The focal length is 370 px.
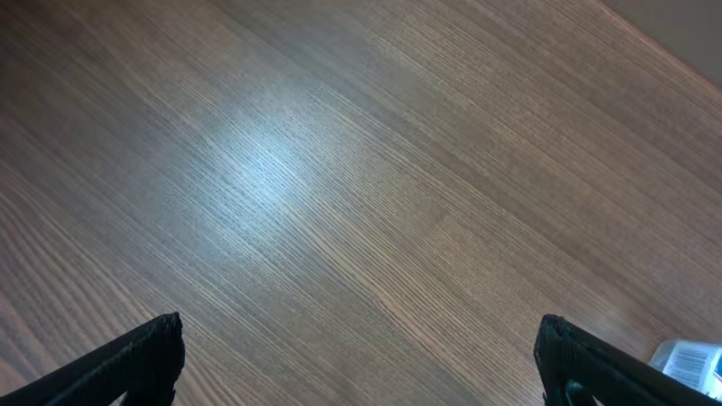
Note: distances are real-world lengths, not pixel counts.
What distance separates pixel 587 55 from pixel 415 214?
0.797 ft

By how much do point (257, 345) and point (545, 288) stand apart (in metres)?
0.24

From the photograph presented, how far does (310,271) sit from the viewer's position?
300 mm

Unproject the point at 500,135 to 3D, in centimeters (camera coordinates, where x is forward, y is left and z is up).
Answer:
(33.7, -12.7, 6.3)

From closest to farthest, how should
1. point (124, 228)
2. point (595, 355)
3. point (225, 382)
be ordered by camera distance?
point (595, 355)
point (225, 382)
point (124, 228)

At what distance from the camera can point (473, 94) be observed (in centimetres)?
34.5

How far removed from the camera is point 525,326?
0.982 feet

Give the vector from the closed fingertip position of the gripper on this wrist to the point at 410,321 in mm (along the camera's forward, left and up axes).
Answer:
(200, -40, -61)

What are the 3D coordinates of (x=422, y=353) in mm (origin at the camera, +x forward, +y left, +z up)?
(290, -48, -119)

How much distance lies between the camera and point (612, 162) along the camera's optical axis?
13.27 inches

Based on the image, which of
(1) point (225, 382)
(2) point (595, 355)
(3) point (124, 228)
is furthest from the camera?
(3) point (124, 228)

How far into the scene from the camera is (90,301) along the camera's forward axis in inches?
11.21

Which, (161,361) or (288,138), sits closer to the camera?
(161,361)

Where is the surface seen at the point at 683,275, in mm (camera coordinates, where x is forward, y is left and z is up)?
(317, -281, -63)

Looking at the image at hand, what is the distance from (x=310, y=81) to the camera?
0.34 m

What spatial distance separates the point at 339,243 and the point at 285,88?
150mm

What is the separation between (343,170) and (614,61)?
0.967 feet

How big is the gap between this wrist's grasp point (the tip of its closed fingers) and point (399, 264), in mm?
213

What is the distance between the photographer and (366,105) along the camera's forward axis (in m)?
0.34

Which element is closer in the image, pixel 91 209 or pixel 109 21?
pixel 91 209

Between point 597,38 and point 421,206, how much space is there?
25.8 cm

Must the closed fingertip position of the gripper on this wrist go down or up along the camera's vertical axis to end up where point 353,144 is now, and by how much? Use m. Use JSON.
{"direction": "up", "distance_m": 0.086}

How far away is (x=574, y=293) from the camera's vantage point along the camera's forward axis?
308mm

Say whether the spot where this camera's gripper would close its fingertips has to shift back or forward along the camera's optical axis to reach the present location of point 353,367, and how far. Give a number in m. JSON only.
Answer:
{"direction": "forward", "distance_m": 0.190}

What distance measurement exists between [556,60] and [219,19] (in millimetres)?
331

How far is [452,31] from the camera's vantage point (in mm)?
360

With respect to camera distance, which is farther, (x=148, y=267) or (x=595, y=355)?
(x=148, y=267)
